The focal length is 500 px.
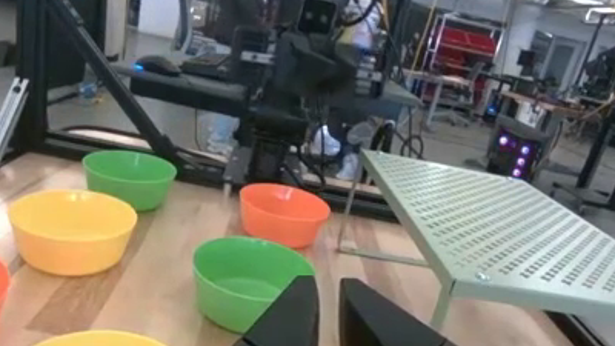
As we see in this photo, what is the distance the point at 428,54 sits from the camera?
4.668 m

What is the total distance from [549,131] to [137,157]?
14.001 ft

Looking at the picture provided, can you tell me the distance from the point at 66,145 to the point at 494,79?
432.3cm

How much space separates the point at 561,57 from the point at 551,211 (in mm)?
4569

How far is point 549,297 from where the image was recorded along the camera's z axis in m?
0.328

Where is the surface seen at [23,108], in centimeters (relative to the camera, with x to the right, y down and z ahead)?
(-42.1, -9.5, 72.5)

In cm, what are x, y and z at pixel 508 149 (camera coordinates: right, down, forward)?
(166.9, -18.3, 427.4)

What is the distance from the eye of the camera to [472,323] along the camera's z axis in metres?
0.550

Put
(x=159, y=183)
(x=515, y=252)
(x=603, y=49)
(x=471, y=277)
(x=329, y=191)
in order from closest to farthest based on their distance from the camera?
1. (x=471, y=277)
2. (x=515, y=252)
3. (x=159, y=183)
4. (x=329, y=191)
5. (x=603, y=49)

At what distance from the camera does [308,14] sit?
0.594 m

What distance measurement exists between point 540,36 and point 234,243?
15.474 ft

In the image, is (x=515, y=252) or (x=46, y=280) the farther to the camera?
(x=46, y=280)

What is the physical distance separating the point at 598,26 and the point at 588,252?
4.755 metres

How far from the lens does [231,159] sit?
2.640 ft

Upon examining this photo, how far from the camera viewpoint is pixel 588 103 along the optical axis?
4.204m

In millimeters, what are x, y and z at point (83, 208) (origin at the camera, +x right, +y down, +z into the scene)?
(-243, 39, 529)

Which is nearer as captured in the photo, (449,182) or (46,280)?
(46,280)

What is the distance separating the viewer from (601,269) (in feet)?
1.290

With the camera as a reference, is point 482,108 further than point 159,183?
Yes

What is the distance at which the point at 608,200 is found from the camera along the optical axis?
4.335 meters

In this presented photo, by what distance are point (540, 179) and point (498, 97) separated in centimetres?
81.2

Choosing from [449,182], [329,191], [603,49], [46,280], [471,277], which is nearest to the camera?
[471,277]

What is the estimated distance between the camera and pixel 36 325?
15.07 inches
